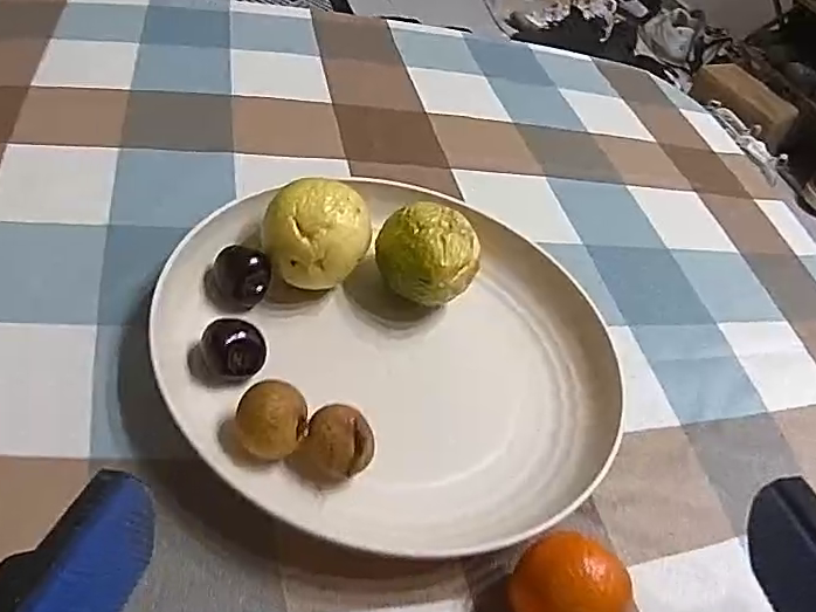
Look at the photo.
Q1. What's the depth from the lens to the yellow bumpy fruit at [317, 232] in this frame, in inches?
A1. About 11.6 inches

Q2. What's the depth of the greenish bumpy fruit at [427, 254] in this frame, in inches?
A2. About 12.1 inches

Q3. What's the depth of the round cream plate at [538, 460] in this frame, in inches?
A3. About 11.5 inches

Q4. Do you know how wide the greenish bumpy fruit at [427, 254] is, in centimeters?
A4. About 4.8 centimeters

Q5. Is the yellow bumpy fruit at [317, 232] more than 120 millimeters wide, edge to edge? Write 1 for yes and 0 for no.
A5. 0

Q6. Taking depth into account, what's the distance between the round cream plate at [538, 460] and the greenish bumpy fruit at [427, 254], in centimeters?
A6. About 9.9 centimeters

